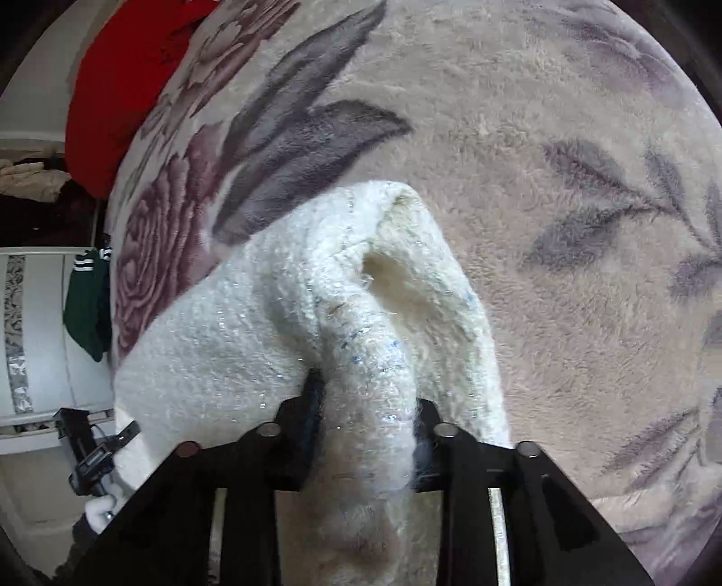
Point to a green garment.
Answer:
(87, 311)

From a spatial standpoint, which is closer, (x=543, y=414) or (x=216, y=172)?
(x=543, y=414)

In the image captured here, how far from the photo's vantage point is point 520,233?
0.135m

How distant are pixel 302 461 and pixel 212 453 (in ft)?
0.093

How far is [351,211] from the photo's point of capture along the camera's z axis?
12.4 cm

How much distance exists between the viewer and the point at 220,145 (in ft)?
0.830

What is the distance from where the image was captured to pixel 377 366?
3.78 inches

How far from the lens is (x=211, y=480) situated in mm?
61

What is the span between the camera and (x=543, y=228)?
129mm

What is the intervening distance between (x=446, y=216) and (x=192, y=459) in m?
0.165

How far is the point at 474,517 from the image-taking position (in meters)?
0.046

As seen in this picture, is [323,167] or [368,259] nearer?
[368,259]

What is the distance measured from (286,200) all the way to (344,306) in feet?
0.423

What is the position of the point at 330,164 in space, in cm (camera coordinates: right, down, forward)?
(-2.0, -10.2, 17.9)

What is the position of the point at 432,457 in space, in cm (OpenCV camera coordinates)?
(2.3, 4.6, 7.6)

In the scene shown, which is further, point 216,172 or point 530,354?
point 216,172

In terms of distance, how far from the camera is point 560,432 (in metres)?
0.113

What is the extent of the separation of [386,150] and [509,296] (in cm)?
12.1
